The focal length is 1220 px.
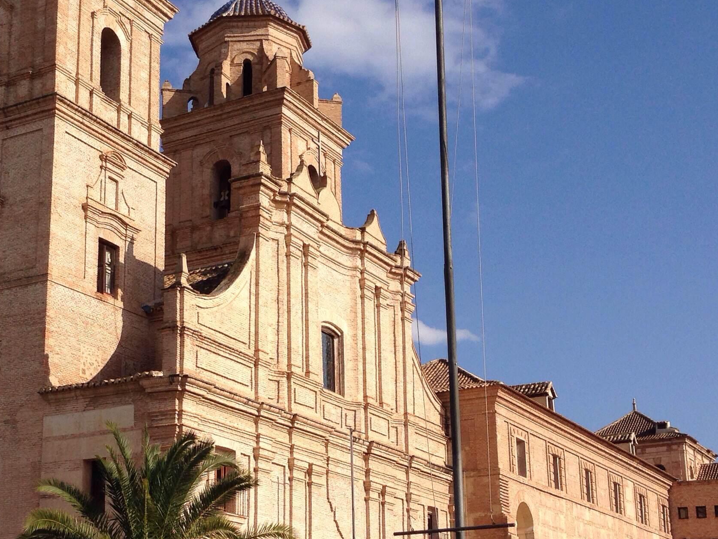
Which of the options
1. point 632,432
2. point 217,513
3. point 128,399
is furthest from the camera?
point 632,432

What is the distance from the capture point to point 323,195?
41.0 meters

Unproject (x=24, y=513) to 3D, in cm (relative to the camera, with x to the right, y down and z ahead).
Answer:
(-854, 623, 3024)

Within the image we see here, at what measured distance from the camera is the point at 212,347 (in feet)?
107

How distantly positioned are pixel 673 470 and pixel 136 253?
42.9 meters

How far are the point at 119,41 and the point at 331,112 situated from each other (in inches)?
532

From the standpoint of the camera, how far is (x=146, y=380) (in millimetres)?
30255

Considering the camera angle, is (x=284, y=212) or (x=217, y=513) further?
(x=284, y=212)

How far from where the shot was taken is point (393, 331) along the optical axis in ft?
141

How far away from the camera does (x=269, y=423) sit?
34480 mm

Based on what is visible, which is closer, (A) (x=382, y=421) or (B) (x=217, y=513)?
(B) (x=217, y=513)

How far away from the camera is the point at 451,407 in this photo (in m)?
13.9

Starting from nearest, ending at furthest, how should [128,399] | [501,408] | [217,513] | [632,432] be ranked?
[217,513] → [128,399] → [501,408] → [632,432]

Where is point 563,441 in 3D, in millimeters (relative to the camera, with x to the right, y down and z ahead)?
(8621, 7287, 51792)

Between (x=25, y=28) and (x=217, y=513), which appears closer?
(x=217, y=513)

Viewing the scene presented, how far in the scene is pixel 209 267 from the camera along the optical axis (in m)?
39.7

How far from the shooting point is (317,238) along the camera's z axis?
130 ft

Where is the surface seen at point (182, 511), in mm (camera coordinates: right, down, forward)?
(-3157, 4334, 21422)

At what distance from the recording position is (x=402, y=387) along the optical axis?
4252 centimetres

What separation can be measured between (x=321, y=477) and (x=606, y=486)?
2367 centimetres

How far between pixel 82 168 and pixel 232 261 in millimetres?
5867

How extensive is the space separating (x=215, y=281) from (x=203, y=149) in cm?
1084

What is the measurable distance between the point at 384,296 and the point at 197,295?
37.8 ft
